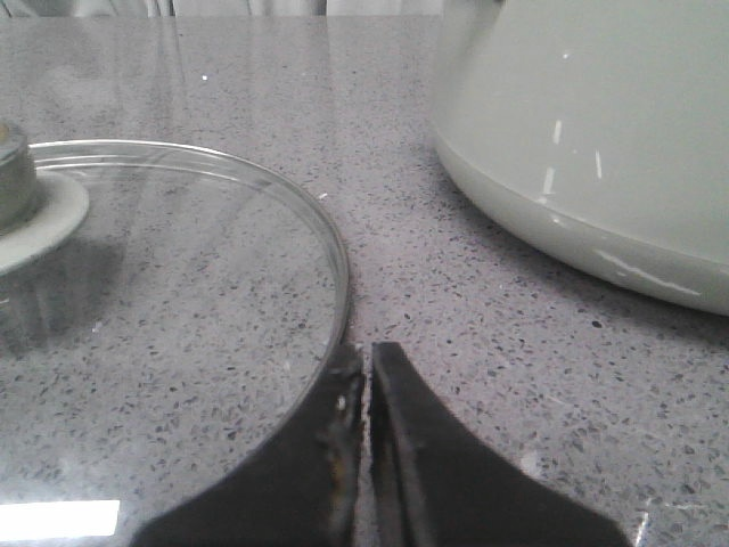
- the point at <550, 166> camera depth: 18 centimeters
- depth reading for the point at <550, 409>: 17 centimeters
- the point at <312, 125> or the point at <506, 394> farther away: The point at <312, 125>
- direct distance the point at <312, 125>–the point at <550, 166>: 20 centimeters
